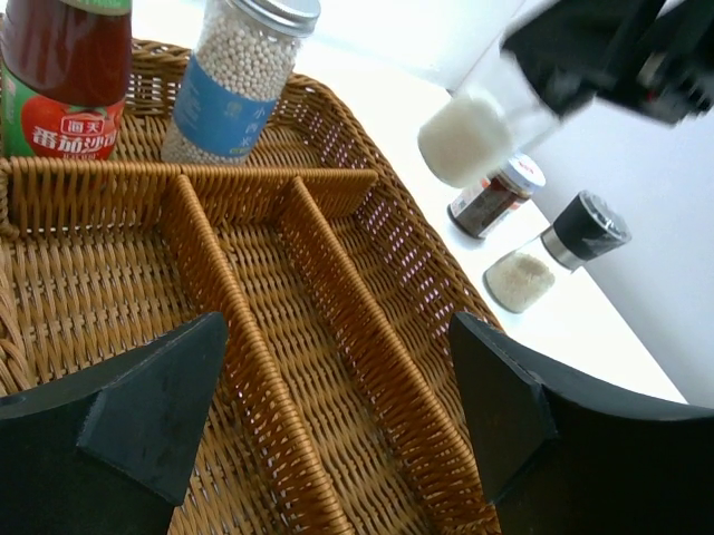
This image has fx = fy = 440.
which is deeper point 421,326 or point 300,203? Point 421,326.
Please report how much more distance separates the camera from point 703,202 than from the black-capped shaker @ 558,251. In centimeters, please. 16.1 cm.
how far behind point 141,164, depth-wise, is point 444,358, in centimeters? 11.0 cm.
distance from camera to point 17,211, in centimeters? 22.0 cm.
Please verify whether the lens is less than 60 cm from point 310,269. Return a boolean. True
